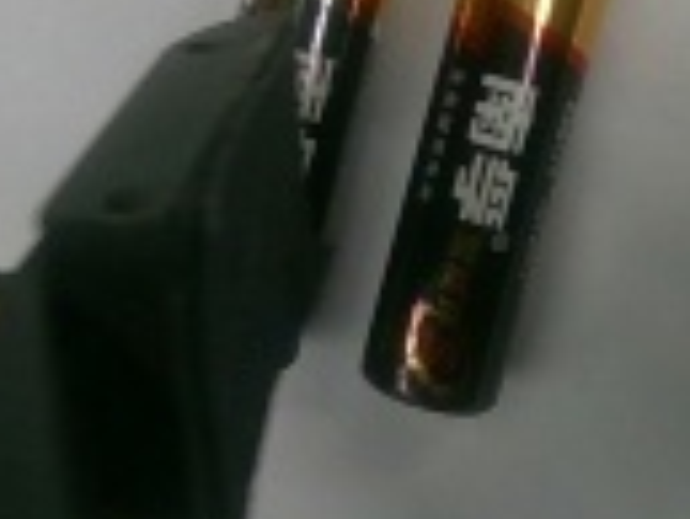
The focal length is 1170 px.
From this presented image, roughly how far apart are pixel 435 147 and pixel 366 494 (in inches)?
1.64

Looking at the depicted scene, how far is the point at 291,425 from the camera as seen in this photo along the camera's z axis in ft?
0.432

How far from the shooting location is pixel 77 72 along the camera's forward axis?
13.2 centimetres

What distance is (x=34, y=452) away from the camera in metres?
0.063

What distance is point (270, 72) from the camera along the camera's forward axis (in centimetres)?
8.9

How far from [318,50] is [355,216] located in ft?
0.068

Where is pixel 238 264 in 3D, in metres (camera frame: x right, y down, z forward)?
(-0.007, 0.000, 0.081)

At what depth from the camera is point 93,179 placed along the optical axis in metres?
0.077

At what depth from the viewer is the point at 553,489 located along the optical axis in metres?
0.124

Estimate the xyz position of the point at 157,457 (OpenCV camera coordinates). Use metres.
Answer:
(-0.011, 0.012, 0.077)

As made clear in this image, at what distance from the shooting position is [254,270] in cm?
8.5

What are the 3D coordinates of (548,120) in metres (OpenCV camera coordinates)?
(0.019, -0.013, 0.107)

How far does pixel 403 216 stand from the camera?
0.372 ft

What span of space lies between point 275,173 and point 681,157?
47mm

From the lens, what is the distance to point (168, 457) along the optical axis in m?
0.077
